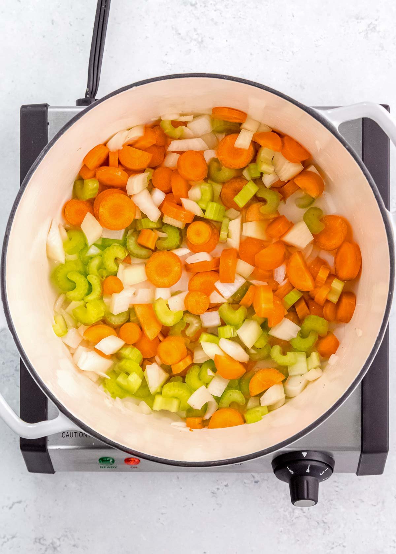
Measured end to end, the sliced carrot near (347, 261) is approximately 0.027 m.
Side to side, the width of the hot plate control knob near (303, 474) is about 0.039 m.
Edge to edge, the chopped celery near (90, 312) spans 0.016 m.
